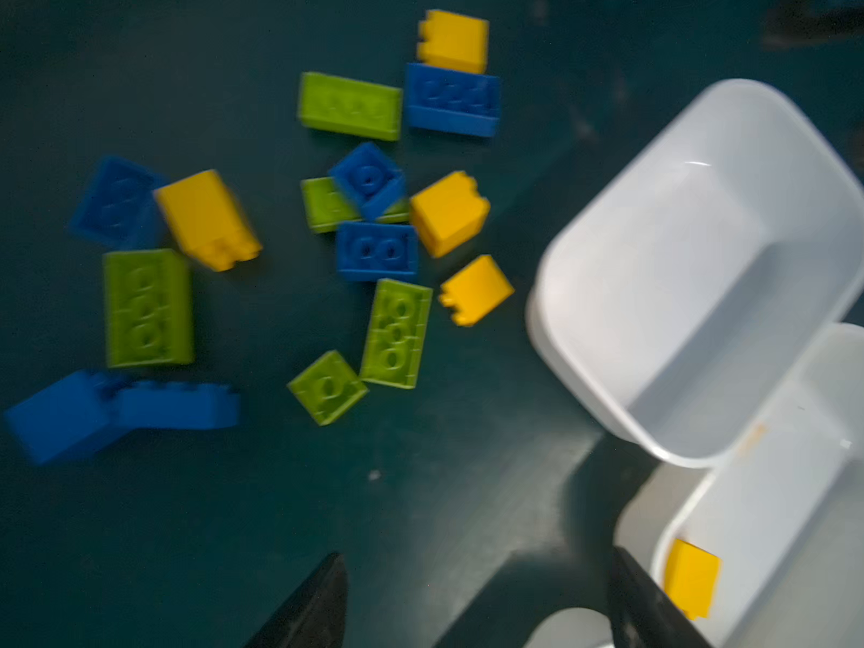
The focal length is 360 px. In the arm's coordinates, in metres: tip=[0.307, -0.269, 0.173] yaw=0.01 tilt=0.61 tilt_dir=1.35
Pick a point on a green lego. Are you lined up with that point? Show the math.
Green lego: at (325, 387)
Spot straight below the gripper: (435, 460)
Error right in the image ≈ -0.070 m
Error up in the image ≈ 0.046 m
Image right, in the arm's axes = (cos(yaw), sin(yaw)) = (cos(0.01), sin(0.01)) = (1.000, 0.010)
Image up, in the arm's axes = (-sin(yaw), cos(yaw)) = (-0.010, 1.000)
Move = error right × image right + error up × image up = -0.070 × (1.000, 0.010) + 0.046 × (-0.010, 1.000) = (-0.070, 0.045) m
New position = tip + move = (0.307, -0.269) + (-0.070, 0.045) = (0.237, -0.224) m
Length of the move = √((-0.070)² + 0.045²) = 0.083 m
Lined up (within 0.02 m)? 0.083 ≥ 0.02, so no
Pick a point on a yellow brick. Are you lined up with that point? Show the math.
Yellow brick: at (214, 235)
Spot straight below the gripper: (435, 460)
Error right in the image ≈ -0.133 m
Error up in the image ≈ 0.128 m
Image right, in the arm's axes = (cos(yaw), sin(yaw)) = (cos(0.01), sin(0.01)) = (1.000, 0.010)
Image up, in the arm's axes = (-sin(yaw), cos(yaw)) = (-0.010, 1.000)
Move = error right × image right + error up × image up = -0.133 × (1.000, 0.010) + 0.128 × (-0.010, 1.000) = (-0.134, 0.127) m
New position = tip + move = (0.307, -0.269) + (-0.134, 0.127) = (0.173, -0.142) m
Length of the move = √((-0.134)² + 0.127²) = 0.185 m
Lined up (within 0.02 m)? 0.185 ≥ 0.02, so no
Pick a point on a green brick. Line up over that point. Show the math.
Green brick: at (145, 275)
Spot straight below the gripper: (435, 460)
Error right in the image ≈ -0.174 m
Error up in the image ≈ 0.108 m
Image right, in the arm's axes = (cos(yaw), sin(yaw)) = (cos(0.01), sin(0.01)) = (1.000, 0.010)
Image up, in the arm's axes = (-sin(yaw), cos(yaw)) = (-0.010, 1.000)
Move = error right × image right + error up × image up = -0.174 × (1.000, 0.010) + 0.108 × (-0.010, 1.000) = (-0.175, 0.106) m
New position = tip + move = (0.307, -0.269) + (-0.175, 0.106) = (0.132, -0.163) m
Length of the move = √((-0.175)² + 0.106²) = 0.205 m
Already lined up (within 0.02 m)? 0.205 ≥ 0.02, so no
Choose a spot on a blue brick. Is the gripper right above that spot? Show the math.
Blue brick: at (451, 100)
Spot straight below the gripper: (435, 460)
Error right in the image ≈ 0.007 m
Error up in the image ≈ 0.237 m
Image right, in the arm's axes = (cos(yaw), sin(yaw)) = (cos(0.01), sin(0.01)) = (1.000, 0.010)
Image up, in the arm's axes = (-sin(yaw), cos(yaw)) = (-0.010, 1.000)
Move = error right × image right + error up × image up = 0.007 × (1.000, 0.010) + 0.237 × (-0.010, 1.000) = (0.005, 0.237) m
New position = tip + move = (0.307, -0.269) + (0.005, 0.237) = (0.312, -0.032) m
Length of the move = √(0.005² + 0.237²) = 0.237 m
Lined up (within 0.02 m)? 0.237 ≥ 0.02, so no
